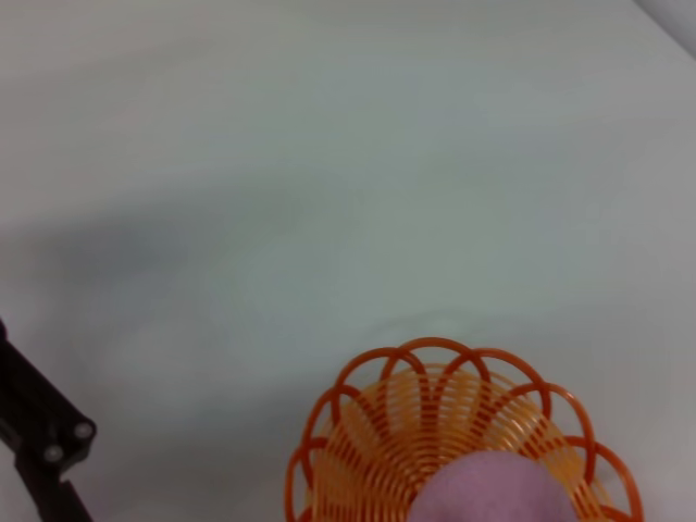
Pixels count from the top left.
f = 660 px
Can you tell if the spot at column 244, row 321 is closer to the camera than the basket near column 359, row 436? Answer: No
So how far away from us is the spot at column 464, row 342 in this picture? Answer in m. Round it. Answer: ~0.32 m
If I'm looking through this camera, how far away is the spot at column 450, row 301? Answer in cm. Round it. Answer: ~33 cm
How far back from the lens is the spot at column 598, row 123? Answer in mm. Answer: ~411 mm
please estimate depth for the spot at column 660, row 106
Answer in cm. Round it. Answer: ~42 cm
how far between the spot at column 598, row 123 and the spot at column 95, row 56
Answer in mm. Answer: ~344 mm
